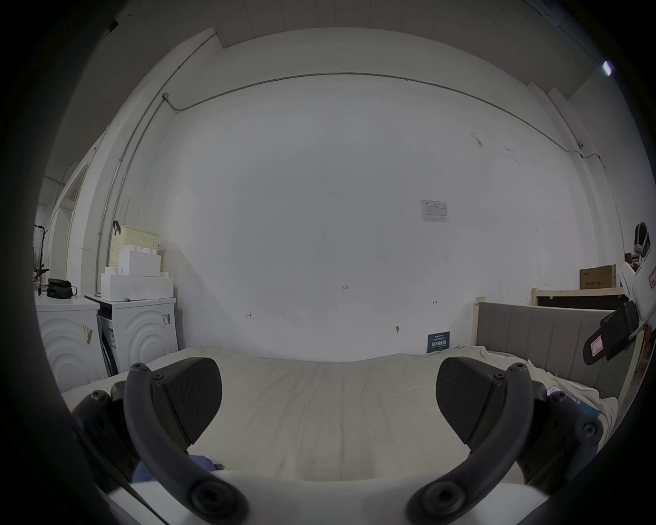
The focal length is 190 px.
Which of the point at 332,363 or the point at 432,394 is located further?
the point at 332,363

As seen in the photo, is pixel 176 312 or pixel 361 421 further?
pixel 176 312

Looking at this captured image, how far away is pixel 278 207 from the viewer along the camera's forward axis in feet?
4.213

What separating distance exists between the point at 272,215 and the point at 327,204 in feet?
1.261

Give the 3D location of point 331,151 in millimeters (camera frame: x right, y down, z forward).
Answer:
(20, -845, 1314)

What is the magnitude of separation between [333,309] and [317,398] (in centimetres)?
59.7

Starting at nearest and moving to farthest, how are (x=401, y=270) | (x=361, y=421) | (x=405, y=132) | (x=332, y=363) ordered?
(x=361, y=421), (x=332, y=363), (x=401, y=270), (x=405, y=132)

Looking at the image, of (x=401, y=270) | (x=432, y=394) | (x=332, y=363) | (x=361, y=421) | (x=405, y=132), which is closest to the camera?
(x=361, y=421)

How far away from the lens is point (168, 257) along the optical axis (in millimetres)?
1299

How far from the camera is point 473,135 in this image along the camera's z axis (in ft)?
4.225

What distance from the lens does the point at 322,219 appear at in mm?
1259

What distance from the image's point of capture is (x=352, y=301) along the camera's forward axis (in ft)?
3.912

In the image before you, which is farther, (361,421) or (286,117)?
(286,117)

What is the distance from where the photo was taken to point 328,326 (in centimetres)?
118.1

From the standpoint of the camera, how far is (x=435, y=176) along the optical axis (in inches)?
49.43

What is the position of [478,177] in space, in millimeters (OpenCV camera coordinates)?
(1295, -744, 1240)

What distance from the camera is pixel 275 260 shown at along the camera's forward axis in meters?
1.245

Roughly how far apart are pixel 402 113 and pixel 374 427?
7.057 ft

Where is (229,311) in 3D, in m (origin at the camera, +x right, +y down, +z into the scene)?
(-0.698, 0.343, 1.223)

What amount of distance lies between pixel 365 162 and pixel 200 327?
69.28 inches

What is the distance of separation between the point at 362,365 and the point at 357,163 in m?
1.351

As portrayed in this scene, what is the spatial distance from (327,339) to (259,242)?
2.586ft

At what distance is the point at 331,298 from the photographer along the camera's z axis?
120.1 centimetres
